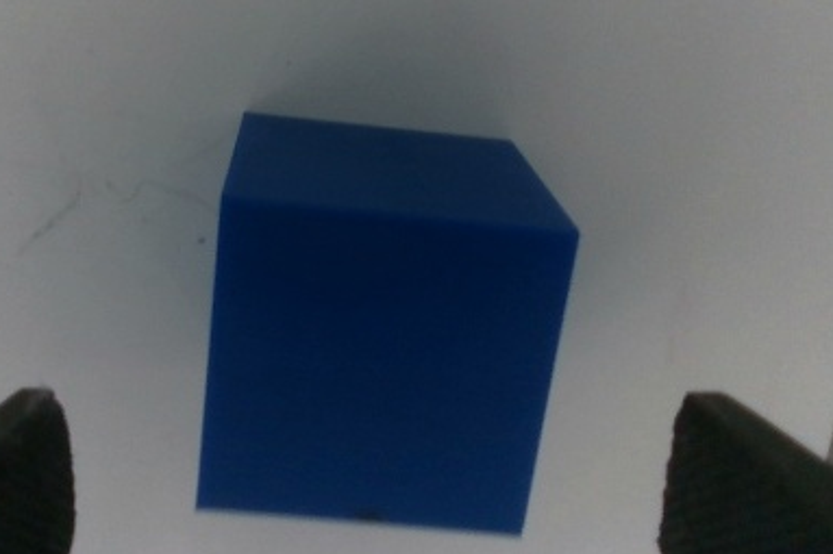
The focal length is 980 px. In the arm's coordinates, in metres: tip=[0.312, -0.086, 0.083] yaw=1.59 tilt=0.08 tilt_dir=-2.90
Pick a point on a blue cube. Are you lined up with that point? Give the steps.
Blue cube: pixel (383, 320)
Spot straight below the gripper: (369, 377)
Offset right in the picture ≈ 0.002 m
Offset up in the picture ≈ 0.008 m
Picture right, in the arm's axes = (cos(yaw), sin(yaw)) = (cos(1.59), sin(1.59)) = (-0.019, 1.000)
Picture up, in the arm's axes = (-sin(yaw), cos(yaw)) = (-1.000, -0.019)
Move = offset right · picture right + offset up · picture up = 0.002 · (-0.019, 1.000) + 0.008 · (-1.000, -0.019) = (-0.008, 0.002) m
Goal = tip + move = (0.312, -0.086) + (-0.008, 0.002) = (0.304, -0.084) m
Distance to move = √((-0.008)² + 0.002²) = 0.008 m
Lined up (within 0.02 m)? 0.008 < 0.02, so yes
